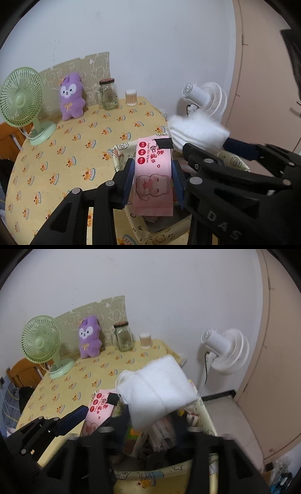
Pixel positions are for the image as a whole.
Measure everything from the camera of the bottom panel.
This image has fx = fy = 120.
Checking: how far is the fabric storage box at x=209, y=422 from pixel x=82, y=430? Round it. Looks like 7 inches.
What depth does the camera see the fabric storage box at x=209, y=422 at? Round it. Looks like 6 inches.
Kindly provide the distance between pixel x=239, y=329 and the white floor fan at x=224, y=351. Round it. I get 15 inches.
